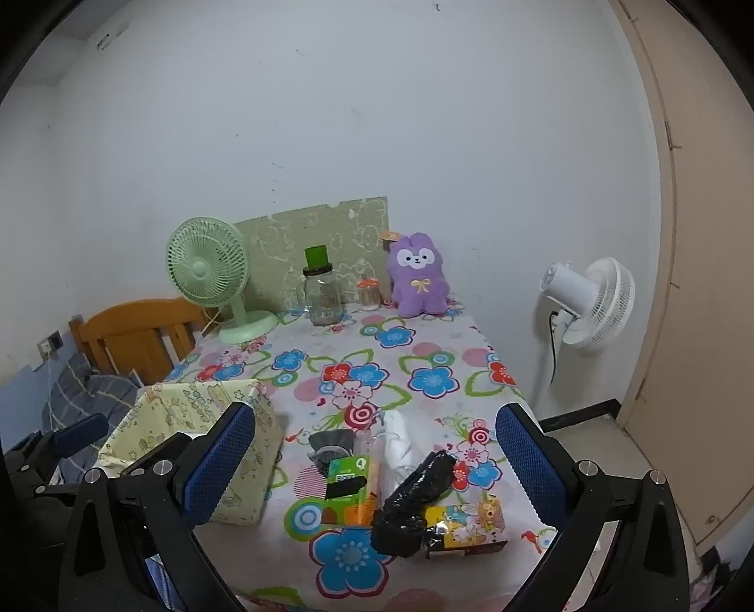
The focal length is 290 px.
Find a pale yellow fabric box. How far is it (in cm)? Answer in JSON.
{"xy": [166, 408], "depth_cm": 34.3}
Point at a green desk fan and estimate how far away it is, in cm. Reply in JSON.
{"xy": [205, 255], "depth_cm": 54.0}
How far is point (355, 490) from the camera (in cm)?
23.2
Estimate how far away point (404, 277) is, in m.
0.682
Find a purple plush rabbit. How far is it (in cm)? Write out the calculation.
Pixel: (414, 264)
Edges: (392, 279), (442, 271)
Apparent size = sqrt((442 - 392)**2 + (279 - 271)**2) = 51 px
Real size ~ 12.2 cm
Distance from the camera = focal length * real size / apparent size = 290 * 12.2 / 51 = 69.4 cm
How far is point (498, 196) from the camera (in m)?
0.700
